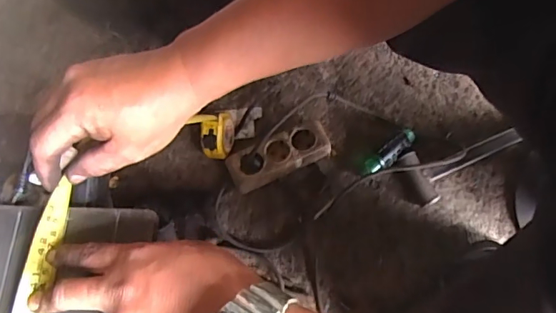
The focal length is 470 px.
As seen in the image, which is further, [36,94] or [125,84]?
[36,94]

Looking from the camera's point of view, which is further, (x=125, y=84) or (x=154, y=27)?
(x=154, y=27)

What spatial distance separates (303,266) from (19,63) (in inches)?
22.41

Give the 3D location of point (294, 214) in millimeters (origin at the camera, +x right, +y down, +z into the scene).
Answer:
(26, 91, 744)

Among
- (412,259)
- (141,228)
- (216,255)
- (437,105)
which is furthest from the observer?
(437,105)

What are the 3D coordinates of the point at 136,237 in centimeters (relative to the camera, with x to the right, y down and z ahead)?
(-11.3, 6.5, 37.6)

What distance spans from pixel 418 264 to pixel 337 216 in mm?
139

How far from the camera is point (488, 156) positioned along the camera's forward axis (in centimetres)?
74.1

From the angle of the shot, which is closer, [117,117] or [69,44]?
[117,117]

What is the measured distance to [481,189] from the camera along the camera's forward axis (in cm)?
74.7

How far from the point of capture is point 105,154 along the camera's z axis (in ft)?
1.161

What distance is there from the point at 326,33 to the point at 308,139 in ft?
1.322

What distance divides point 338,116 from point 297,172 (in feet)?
0.384

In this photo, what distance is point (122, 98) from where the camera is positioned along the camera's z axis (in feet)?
1.086

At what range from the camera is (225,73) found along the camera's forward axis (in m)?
0.348

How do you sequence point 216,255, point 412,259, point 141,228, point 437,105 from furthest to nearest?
point 437,105 → point 412,259 → point 141,228 → point 216,255

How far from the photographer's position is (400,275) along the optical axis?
708 mm

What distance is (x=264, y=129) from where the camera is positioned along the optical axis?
76.8cm

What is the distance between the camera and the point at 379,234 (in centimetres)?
73.1

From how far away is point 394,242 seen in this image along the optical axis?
2.378ft

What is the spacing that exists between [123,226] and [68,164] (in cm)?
6.6

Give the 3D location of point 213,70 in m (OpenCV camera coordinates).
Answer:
(-0.047, -0.063, 0.344)

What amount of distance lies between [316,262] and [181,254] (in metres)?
0.435
